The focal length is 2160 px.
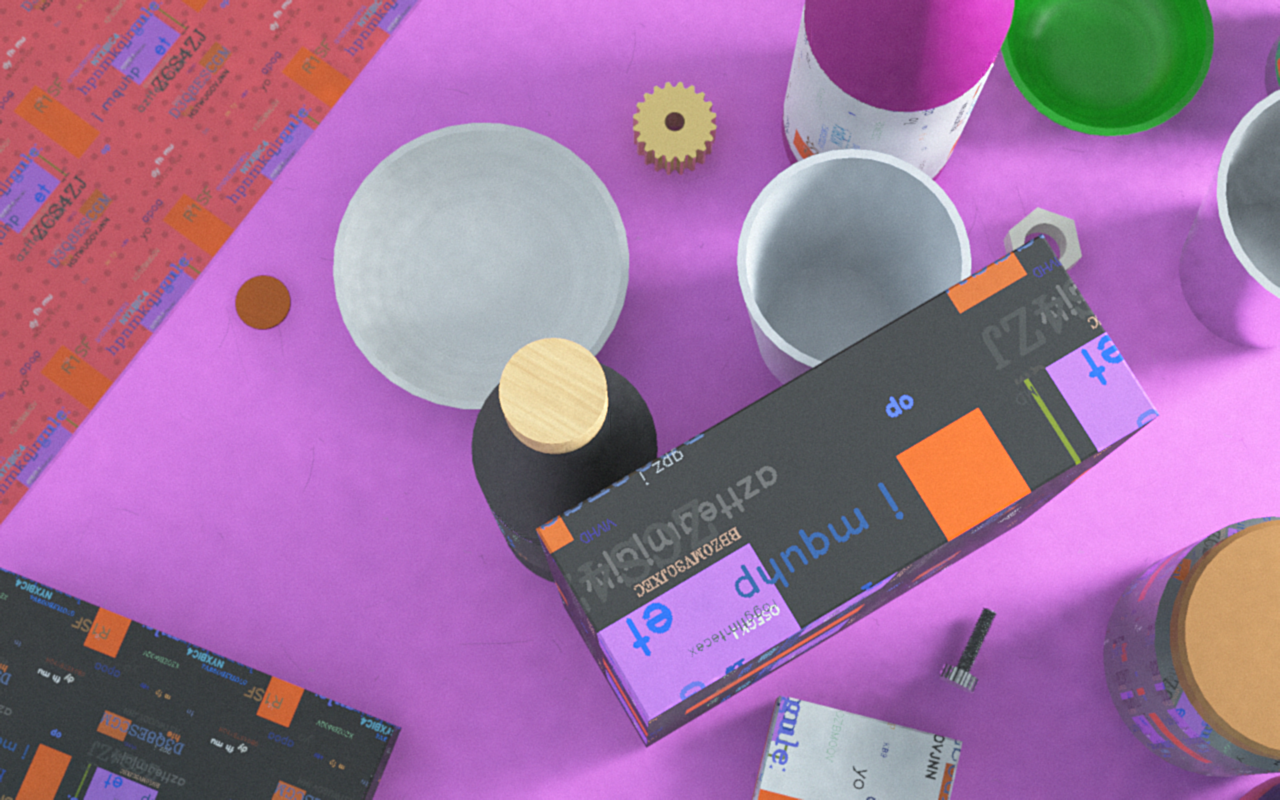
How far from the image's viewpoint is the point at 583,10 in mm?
867

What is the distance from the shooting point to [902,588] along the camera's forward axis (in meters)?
0.753

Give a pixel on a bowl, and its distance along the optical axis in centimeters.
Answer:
(477, 258), 84.3 centimeters

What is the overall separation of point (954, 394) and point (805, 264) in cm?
23.7

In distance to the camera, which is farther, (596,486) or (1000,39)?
(1000,39)

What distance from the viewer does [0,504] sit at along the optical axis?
1754 mm

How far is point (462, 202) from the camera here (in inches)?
33.33

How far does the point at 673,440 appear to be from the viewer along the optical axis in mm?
833

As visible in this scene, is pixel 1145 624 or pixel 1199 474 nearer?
pixel 1145 624

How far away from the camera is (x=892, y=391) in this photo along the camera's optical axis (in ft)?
1.991

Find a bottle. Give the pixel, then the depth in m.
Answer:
[555, 440], 0.599 m

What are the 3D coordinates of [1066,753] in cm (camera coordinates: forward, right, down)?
(81.0, 16.0, 13.3)

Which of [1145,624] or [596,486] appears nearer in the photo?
[596,486]

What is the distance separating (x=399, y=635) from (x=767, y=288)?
0.631 feet

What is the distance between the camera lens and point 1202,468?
0.831 metres

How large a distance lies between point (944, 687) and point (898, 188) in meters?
0.193

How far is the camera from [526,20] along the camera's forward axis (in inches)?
34.10

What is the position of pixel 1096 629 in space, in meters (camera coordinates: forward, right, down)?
(0.819, 0.173, 0.087)
